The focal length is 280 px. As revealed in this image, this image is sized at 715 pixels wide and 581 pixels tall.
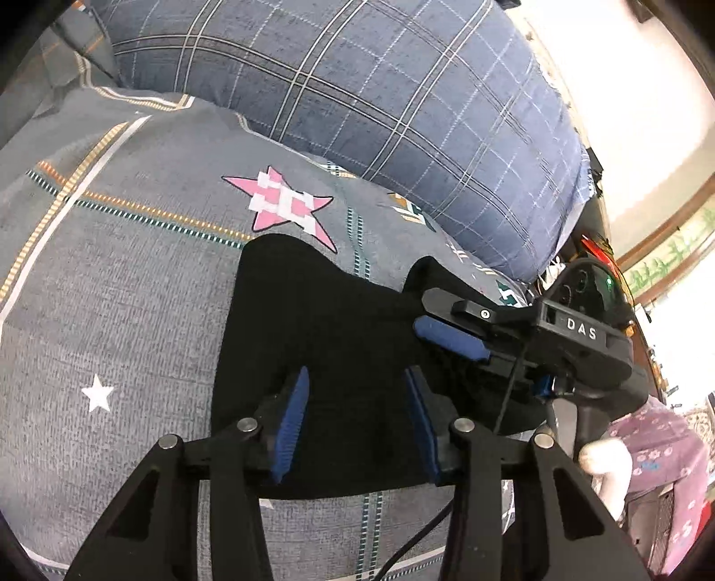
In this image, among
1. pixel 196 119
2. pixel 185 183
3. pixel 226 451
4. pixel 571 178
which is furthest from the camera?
pixel 571 178

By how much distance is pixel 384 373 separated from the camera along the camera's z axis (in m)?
0.152

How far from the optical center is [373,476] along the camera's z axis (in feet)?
0.404

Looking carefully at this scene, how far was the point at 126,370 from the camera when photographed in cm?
8.2

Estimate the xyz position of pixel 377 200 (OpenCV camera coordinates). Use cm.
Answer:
(2.8, -12.3, 32.8)

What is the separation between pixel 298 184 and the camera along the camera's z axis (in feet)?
0.776

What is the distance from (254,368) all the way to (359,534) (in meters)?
0.109

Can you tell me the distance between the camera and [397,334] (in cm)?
16.8

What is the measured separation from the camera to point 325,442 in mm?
119

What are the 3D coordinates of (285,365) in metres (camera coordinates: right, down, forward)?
(-0.033, 0.032, 0.125)

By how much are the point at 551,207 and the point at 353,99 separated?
0.551 m

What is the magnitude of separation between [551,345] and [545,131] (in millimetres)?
536

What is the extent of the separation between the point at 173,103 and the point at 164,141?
0.348ft

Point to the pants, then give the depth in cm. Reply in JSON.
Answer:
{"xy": [322, 340], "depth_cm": 14.2}

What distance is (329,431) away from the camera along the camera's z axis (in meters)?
0.123

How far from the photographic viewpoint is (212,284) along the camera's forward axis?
13.0 centimetres

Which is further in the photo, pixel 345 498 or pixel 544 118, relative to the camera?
pixel 544 118

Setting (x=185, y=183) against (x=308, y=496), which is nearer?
(x=308, y=496)
